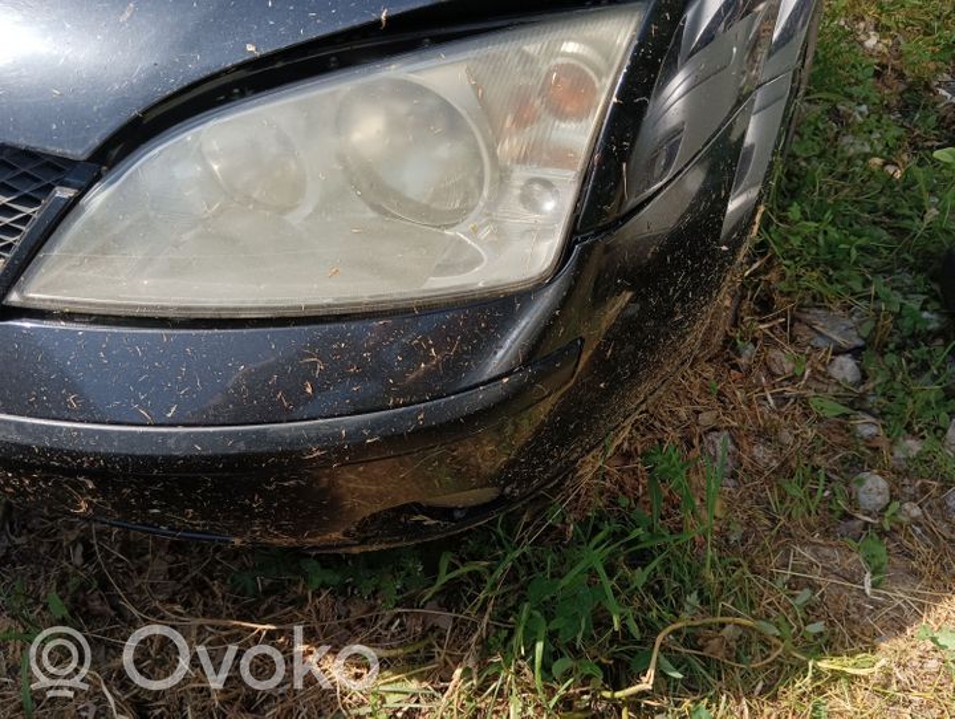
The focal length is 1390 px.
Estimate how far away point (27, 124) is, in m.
1.218
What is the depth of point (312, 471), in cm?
126.2
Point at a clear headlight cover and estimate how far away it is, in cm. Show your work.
Location: (353, 186)
Opposite edges: (8, 297), (608, 101)
Apparent span = √((608 − 8)² + (297 − 101)²) = 631 px
True span ≈ 55.5 cm
Distance from the camera = focal length × true span / apparent span = 1390 × 55.5 / 631 = 122.3 cm
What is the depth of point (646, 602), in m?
1.566
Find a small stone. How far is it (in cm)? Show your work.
Location: (830, 330)
Opposite edges: (796, 313), (864, 345)
Apparent span = √((864 − 796)² + (345 − 313)²) = 75 px
True span ≈ 9.8 cm
Distance from the camera = focal length × true span / apparent span = 1390 × 9.8 / 75 = 181.6 cm
